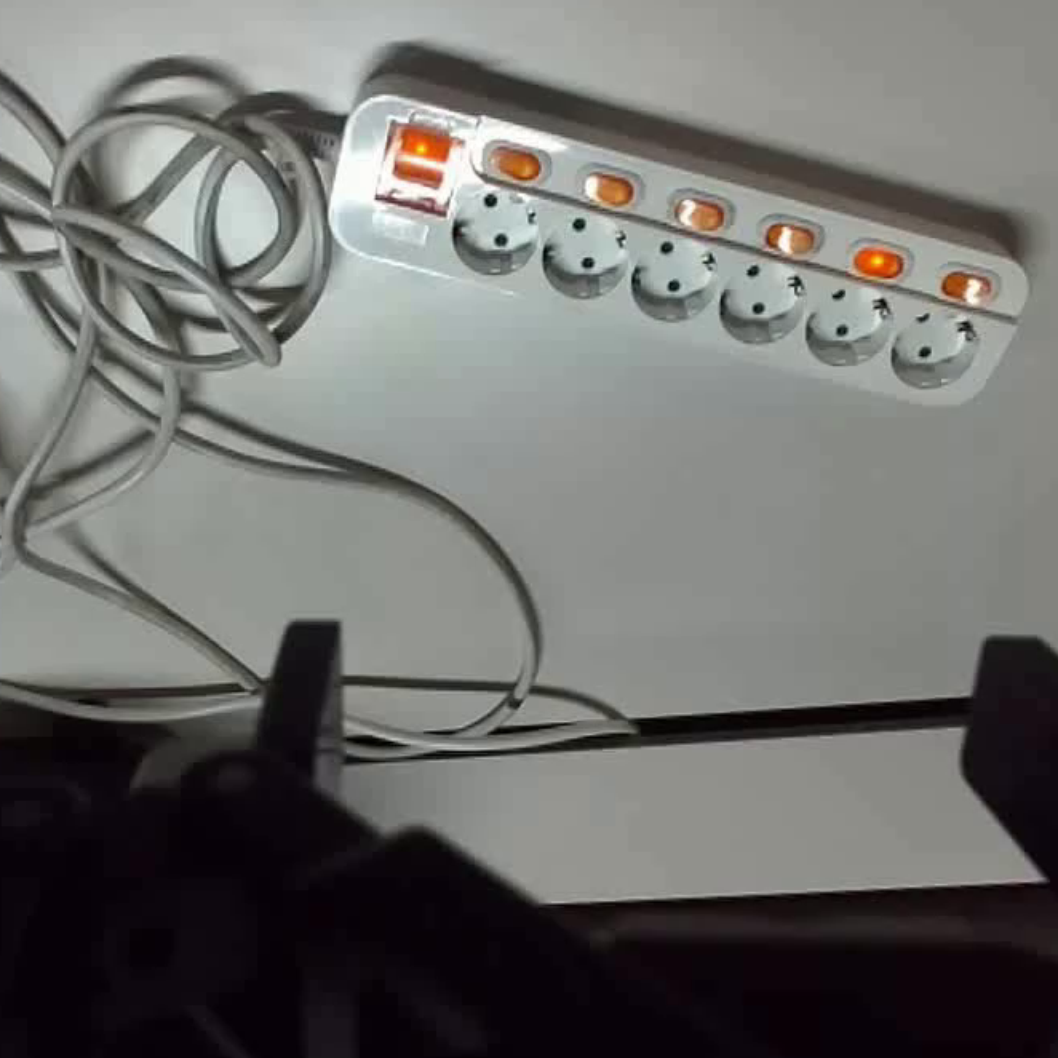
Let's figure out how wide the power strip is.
8 cm
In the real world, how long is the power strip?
32 cm
